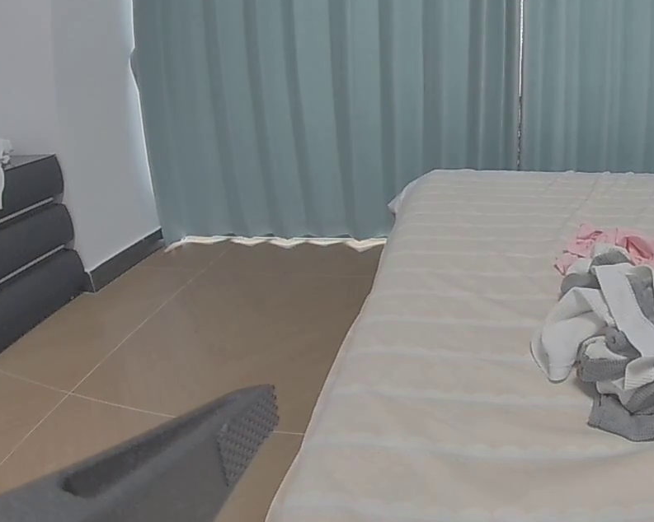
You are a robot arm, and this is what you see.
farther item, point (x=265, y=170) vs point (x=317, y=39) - point (x=265, y=170)
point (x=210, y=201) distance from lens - 2.09 m
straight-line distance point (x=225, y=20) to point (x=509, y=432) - 1.85 m
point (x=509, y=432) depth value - 0.40 m
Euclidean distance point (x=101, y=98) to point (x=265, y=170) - 0.77 m
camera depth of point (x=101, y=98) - 1.71 m
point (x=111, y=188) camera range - 1.85 m
